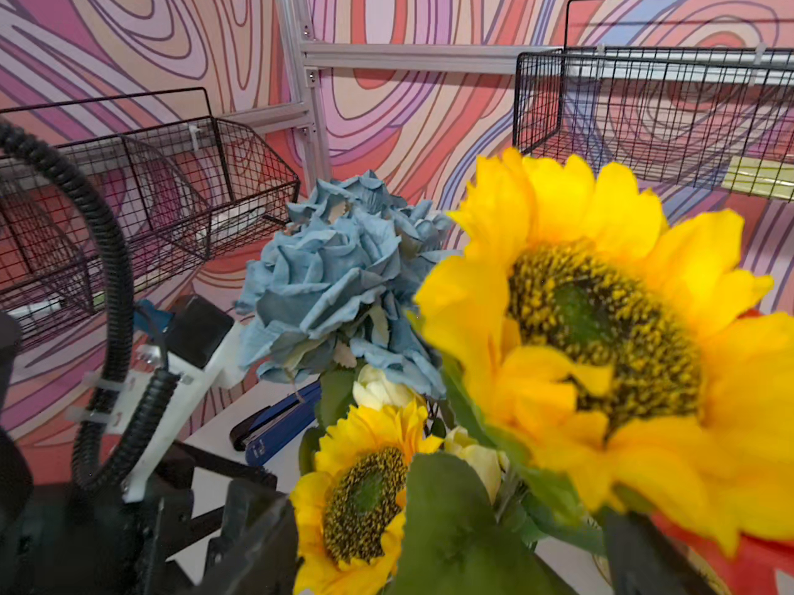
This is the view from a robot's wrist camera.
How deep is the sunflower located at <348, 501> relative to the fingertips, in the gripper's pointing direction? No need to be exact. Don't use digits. seven centimetres
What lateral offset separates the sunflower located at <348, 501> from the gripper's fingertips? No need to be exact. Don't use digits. five centimetres left
